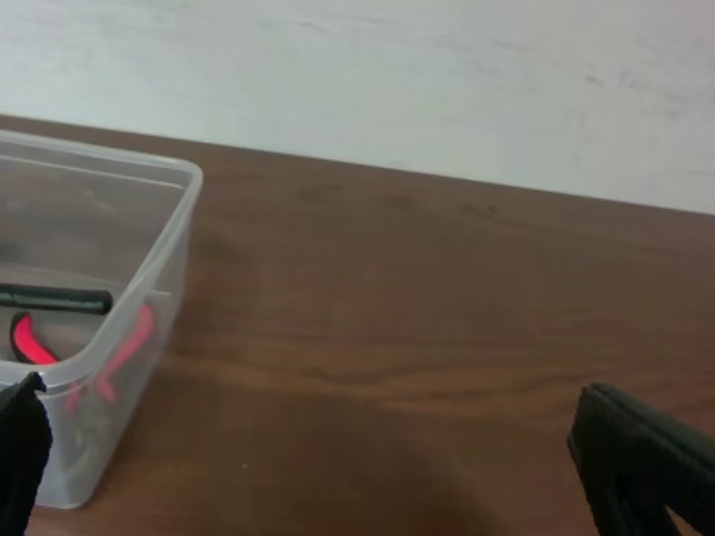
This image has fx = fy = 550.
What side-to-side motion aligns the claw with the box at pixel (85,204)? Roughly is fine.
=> Around 15 cm to the left.
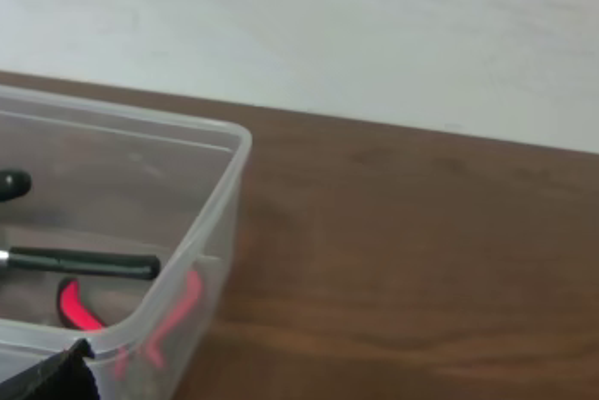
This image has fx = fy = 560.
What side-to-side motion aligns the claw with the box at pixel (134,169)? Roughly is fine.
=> Around 14 cm to the left.
